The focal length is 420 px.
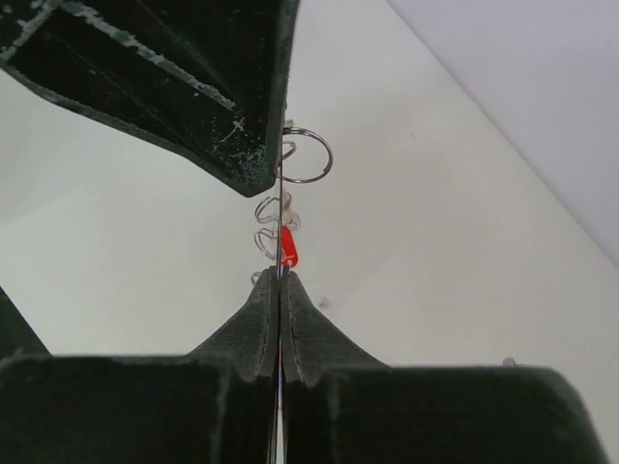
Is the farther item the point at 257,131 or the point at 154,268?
the point at 154,268

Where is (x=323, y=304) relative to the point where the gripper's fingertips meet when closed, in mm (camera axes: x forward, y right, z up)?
(307, 26, -61)

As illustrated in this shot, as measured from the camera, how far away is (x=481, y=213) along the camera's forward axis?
0.620 m

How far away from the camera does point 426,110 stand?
654 mm

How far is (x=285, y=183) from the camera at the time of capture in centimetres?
49.3

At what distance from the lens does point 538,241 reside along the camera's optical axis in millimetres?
652

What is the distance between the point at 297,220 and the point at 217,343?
1.303 feet

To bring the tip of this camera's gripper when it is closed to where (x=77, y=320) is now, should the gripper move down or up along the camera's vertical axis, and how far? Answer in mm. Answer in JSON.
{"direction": "down", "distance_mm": 60}

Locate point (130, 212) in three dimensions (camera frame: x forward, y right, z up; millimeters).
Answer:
(402, -178, 20)

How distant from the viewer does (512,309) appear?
575 millimetres

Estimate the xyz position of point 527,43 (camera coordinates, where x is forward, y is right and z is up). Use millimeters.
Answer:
(625, 317, 276)

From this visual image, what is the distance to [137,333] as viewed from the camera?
1.198 ft

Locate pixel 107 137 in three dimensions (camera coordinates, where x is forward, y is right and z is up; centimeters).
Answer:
(41.9, -21.0, 9.8)

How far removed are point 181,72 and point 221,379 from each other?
0.080 metres

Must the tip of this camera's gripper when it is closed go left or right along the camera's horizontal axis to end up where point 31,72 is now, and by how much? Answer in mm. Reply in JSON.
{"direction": "left", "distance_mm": 46}

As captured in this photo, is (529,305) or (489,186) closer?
(529,305)

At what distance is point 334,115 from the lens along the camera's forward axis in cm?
56.8

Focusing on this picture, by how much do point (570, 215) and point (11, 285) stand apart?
2.567 ft

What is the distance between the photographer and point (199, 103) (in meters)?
0.105

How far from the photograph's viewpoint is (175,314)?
15.16 inches

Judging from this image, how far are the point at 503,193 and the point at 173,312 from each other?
20.57 inches

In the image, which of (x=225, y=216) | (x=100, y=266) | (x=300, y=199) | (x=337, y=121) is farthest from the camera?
(x=337, y=121)

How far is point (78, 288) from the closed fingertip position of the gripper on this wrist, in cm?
28.7

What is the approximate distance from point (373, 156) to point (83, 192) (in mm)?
361

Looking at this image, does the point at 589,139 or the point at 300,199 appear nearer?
the point at 300,199

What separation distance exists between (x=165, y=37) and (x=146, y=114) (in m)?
0.024

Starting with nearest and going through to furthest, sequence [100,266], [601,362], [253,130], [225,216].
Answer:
[253,130] < [100,266] < [225,216] < [601,362]
